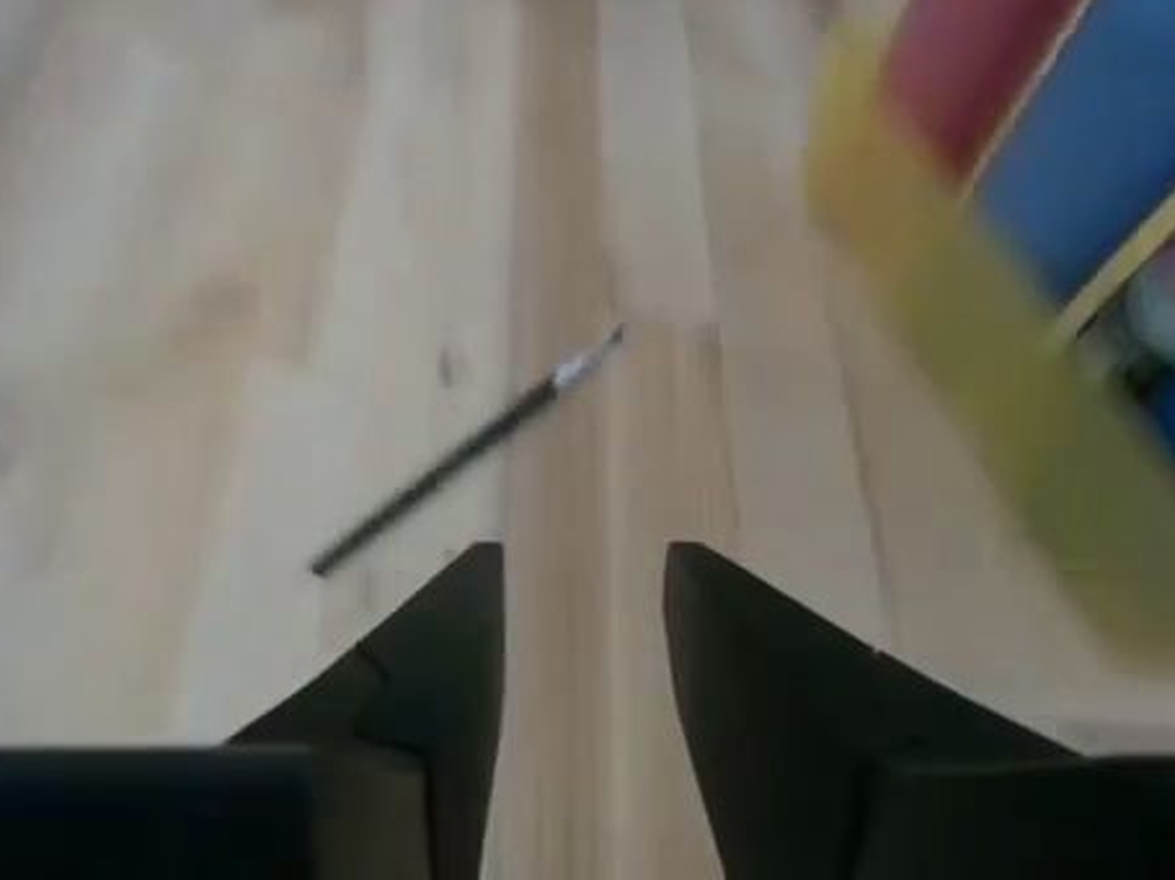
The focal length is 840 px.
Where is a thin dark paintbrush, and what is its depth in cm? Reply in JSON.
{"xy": [528, 406], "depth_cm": 29.8}
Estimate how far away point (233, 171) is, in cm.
35.5
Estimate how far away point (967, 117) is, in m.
0.270
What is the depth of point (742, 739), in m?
0.081
